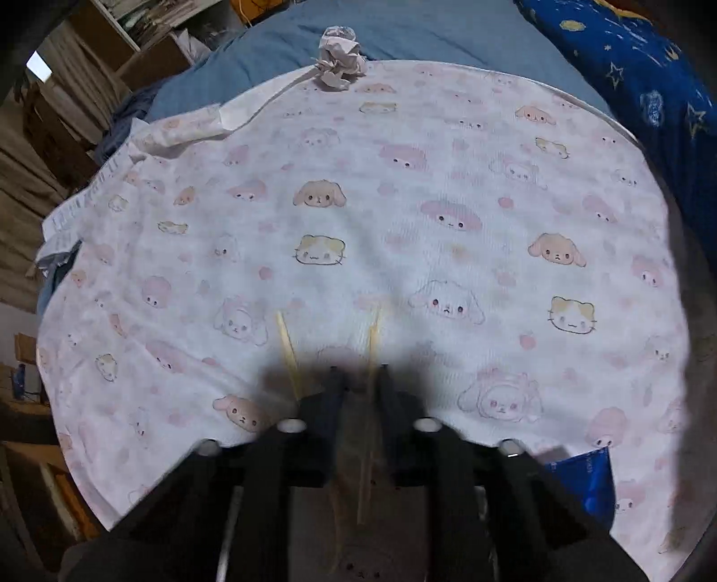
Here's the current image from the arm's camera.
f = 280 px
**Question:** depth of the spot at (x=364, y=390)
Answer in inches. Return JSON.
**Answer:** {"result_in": 5.6}

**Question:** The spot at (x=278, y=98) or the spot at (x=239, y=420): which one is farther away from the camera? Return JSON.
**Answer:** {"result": "spot at (x=278, y=98)"}

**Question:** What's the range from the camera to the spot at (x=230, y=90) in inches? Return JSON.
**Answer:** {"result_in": 12.0}

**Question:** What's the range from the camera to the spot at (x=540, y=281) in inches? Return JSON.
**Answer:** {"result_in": 5.9}

